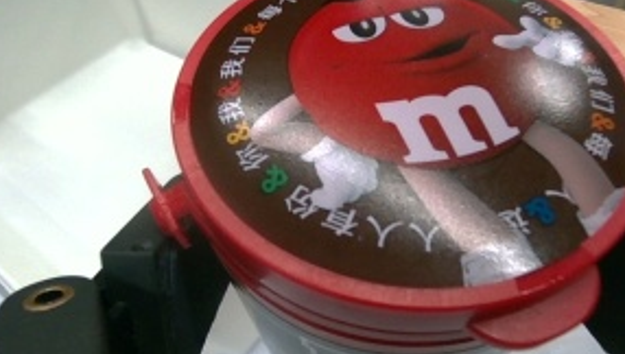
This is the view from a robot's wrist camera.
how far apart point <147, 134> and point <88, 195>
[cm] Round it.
roughly 6 centimeters

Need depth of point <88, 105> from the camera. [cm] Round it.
roughly 38 centimeters

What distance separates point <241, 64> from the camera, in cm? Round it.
roughly 8 centimeters

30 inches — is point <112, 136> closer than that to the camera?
yes

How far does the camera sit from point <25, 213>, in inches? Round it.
roughly 13 inches

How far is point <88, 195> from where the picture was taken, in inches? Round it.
roughly 13 inches

